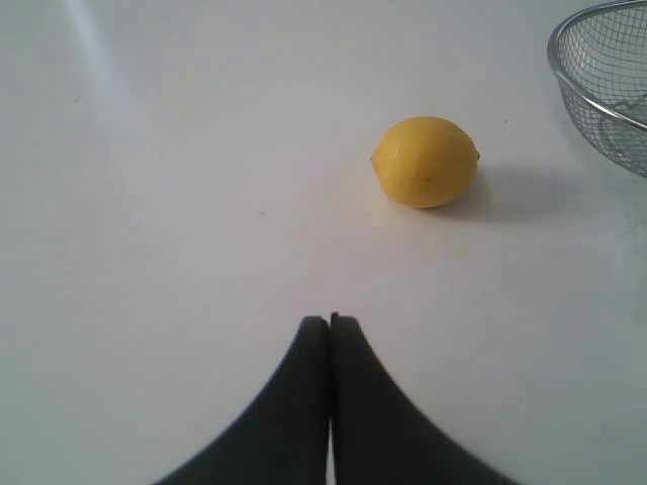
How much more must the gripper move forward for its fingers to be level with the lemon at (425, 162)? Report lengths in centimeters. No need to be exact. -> Around 17 centimeters forward.
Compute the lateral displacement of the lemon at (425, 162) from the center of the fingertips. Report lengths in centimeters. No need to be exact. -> Roughly 6 centimeters to the right for the lemon at (425, 162).
